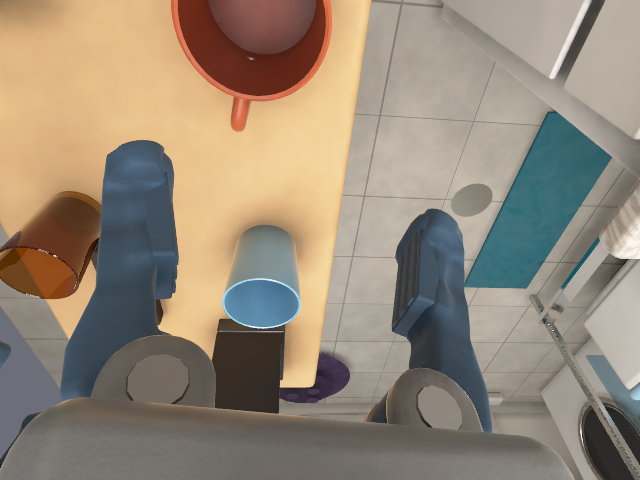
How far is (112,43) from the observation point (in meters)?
0.30

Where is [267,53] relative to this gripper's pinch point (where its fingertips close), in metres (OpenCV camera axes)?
(-0.033, -0.133, 0.178)

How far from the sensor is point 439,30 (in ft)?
3.41

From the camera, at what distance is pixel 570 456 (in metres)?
2.33

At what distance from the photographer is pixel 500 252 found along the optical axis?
158.7 cm

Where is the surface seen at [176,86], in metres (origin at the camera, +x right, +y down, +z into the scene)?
(-0.118, -0.126, 0.319)

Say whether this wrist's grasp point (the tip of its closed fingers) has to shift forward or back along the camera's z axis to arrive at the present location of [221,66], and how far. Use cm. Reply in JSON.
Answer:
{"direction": "forward", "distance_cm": 13.1}

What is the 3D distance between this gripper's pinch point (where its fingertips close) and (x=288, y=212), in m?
0.29

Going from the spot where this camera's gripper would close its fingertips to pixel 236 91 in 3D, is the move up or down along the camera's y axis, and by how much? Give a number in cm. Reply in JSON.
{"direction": "up", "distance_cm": 8.1}

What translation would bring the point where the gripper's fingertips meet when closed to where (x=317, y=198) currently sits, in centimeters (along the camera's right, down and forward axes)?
(0.5, -3.2, 27.8)

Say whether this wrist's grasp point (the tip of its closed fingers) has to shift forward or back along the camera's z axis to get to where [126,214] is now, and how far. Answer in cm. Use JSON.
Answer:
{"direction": "back", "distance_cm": 3.4}

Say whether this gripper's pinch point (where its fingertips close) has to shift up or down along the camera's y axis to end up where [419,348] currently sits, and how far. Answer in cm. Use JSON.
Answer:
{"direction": "down", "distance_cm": 3.7}

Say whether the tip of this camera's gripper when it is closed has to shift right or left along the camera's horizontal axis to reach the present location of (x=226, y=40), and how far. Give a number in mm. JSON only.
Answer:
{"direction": "left", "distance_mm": 62}

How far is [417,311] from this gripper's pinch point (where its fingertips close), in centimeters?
5.0

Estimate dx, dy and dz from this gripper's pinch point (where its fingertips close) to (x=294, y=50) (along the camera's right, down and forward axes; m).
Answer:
(-0.012, -0.129, 0.165)

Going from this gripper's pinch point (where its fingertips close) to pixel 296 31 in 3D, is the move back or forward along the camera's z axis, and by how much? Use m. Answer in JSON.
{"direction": "forward", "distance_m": 0.169}

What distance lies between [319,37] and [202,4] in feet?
0.29

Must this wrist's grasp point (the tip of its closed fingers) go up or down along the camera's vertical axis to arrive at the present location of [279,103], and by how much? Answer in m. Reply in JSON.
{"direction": "up", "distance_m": 0.106}

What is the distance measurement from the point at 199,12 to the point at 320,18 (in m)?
0.08

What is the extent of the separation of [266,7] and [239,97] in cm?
8.8
